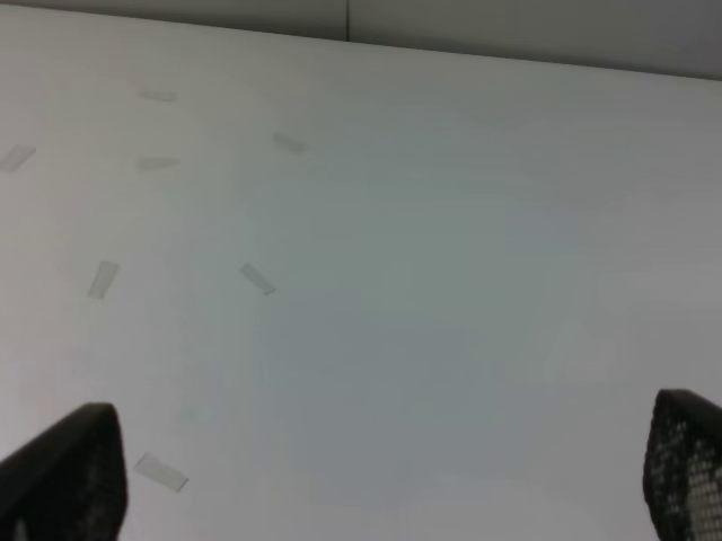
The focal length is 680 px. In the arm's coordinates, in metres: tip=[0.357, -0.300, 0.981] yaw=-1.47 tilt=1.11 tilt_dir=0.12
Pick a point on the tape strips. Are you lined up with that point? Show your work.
Tape strips: at (256, 278)
Going straight down, the gripper lands: below the image
Gap right in the image ≈ -0.082 m
Gap up in the image ≈ 0.243 m
Image right, in the arm's axes = (cos(yaw), sin(yaw)) = (cos(-1.47), sin(-1.47)) = (0.101, -0.995)
Image up, in the arm's axes = (-sin(yaw), cos(yaw)) = (0.995, 0.101)
Move = gap right × image right + gap up × image up = -0.082 × (0.101, -0.995) + 0.243 × (0.995, 0.101) = (0.234, 0.106) m
New position = tip + move = (0.357, -0.300) + (0.234, 0.106) = (0.591, -0.194) m
Distance to move = √(0.234² + 0.106²) = 0.257 m
Lined up (within 0.02 m)? 0.257 ≥ 0.02, so no
